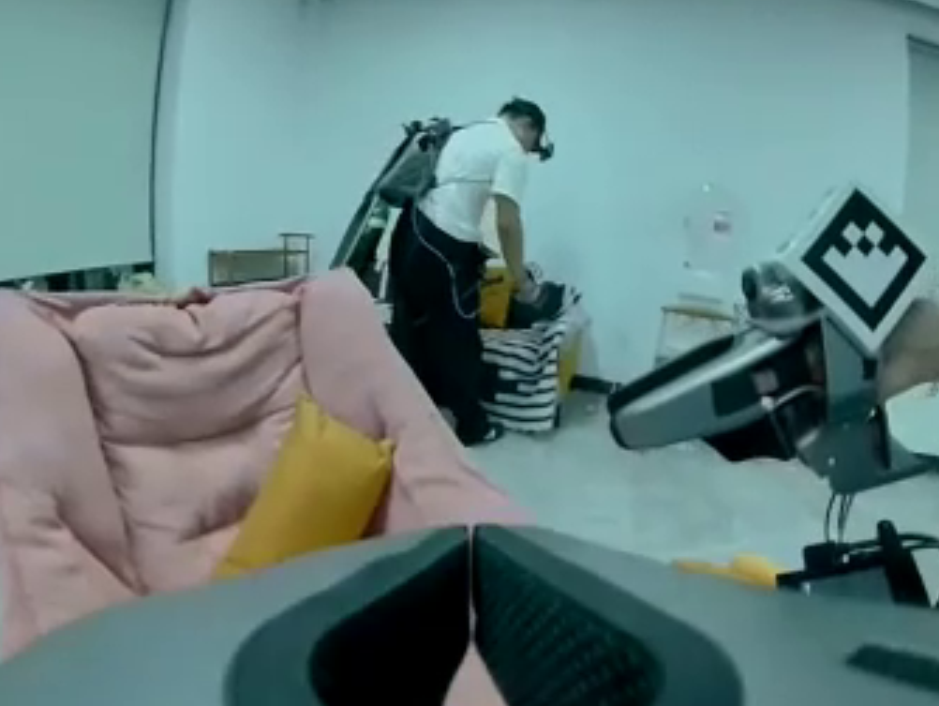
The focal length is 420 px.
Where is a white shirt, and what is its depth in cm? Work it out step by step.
Location: (484, 158)
Opposite edges: (432, 222), (516, 138)
Size in pixels = √((516 − 432)² + (222 − 138)²) = 119 px
True size ≈ 44.8 cm
Depth = focal length × true size ÷ size in pixels = 420 × 44.8 ÷ 119 = 158.1 cm
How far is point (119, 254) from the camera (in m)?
2.071
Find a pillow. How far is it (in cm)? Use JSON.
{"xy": [330, 473], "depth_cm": 55.8}
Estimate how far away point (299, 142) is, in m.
2.972
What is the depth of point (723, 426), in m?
0.197
